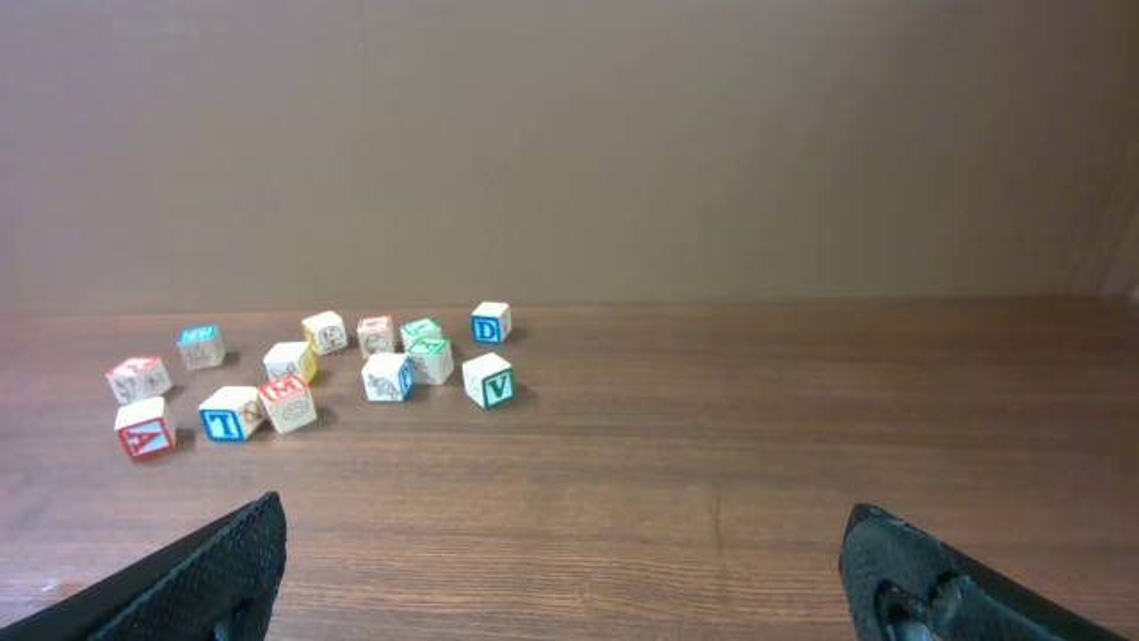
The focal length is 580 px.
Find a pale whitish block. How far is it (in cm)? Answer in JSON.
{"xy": [139, 380], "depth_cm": 48.2}
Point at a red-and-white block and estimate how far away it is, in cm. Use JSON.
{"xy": [145, 424], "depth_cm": 41.5}
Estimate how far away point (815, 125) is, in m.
0.538
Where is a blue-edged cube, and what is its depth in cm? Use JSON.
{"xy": [492, 326], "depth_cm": 54.9}
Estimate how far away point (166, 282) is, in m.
0.654
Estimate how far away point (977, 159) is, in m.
0.540
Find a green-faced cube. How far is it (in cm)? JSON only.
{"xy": [488, 373], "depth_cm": 45.1}
